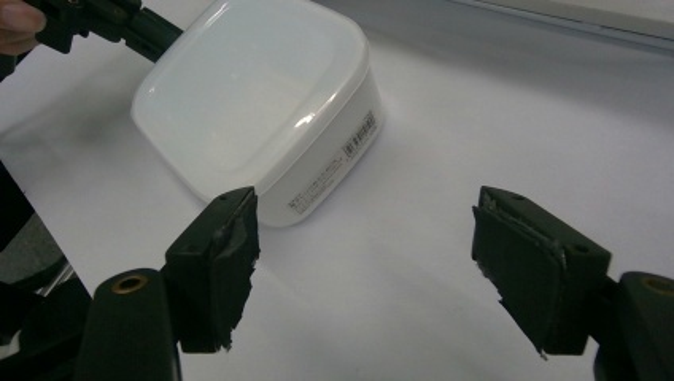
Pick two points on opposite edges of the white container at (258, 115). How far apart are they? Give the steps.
Real span ≈ 13.1 cm
Edge pixels: (187, 28), (345, 172)
Span in pixels = √((345 − 187)² + (172 − 28)²) = 214 px
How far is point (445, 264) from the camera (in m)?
0.172
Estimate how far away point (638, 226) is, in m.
0.150
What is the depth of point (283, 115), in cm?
16.5
